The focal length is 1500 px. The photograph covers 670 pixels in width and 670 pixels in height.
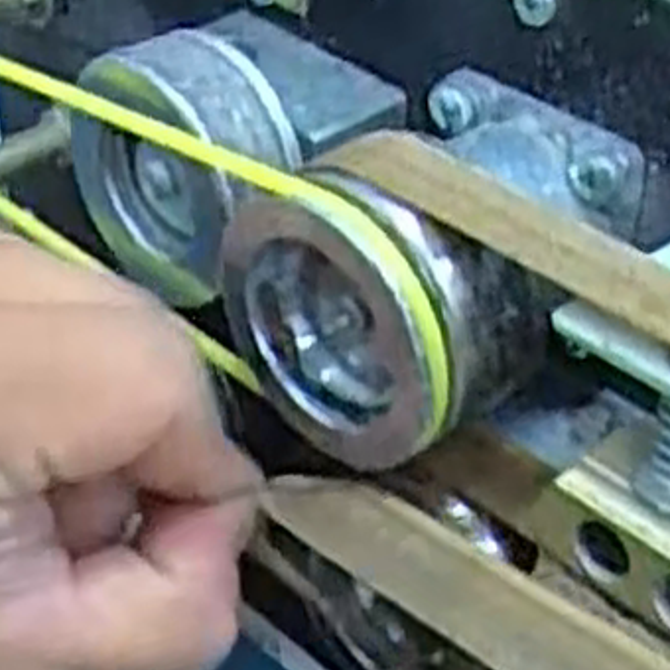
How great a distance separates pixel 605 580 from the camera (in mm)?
224

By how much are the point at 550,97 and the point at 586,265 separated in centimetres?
5.0

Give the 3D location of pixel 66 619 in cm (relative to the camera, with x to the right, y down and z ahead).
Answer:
(-4.2, 4.4, 23.3)

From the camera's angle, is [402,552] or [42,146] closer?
[402,552]

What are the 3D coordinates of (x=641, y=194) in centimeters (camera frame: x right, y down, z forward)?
(5.0, -2.3, 24.4)

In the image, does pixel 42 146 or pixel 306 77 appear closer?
pixel 306 77

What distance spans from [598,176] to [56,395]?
9.6cm

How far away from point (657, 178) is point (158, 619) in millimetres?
107

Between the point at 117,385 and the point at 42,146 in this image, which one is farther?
the point at 42,146

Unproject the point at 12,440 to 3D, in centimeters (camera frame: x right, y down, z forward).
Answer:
(-4.6, 1.5, 21.4)

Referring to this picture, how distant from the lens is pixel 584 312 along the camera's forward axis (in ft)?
0.681

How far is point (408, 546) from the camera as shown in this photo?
0.241 meters

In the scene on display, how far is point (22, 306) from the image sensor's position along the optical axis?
226 millimetres

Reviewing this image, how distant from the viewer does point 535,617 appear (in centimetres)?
22.9

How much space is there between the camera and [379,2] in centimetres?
27.9

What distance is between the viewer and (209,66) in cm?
27.1

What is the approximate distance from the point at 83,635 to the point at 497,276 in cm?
8.5

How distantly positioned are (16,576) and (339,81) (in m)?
0.115

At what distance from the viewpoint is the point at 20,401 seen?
213 millimetres

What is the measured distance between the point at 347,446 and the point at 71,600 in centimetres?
5.0

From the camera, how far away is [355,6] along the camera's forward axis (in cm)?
28.4

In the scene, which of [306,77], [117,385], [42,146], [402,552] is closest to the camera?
[117,385]

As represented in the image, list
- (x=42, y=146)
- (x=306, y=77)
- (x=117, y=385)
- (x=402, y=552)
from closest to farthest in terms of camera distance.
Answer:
1. (x=117, y=385)
2. (x=402, y=552)
3. (x=306, y=77)
4. (x=42, y=146)
